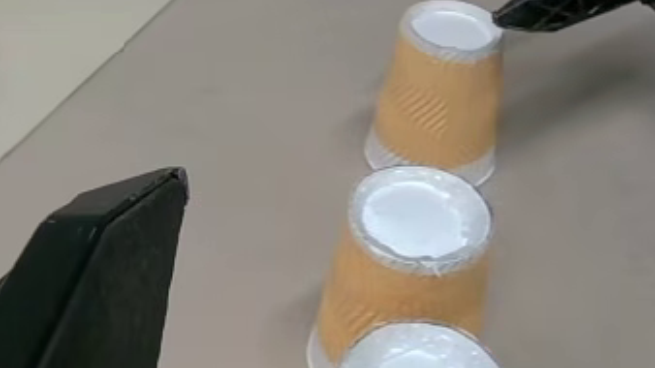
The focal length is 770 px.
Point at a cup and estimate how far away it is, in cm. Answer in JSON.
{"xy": [438, 105], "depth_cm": 37.9}
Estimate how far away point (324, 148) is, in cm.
42.2
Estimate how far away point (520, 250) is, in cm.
37.5
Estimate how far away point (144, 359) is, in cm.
8.7
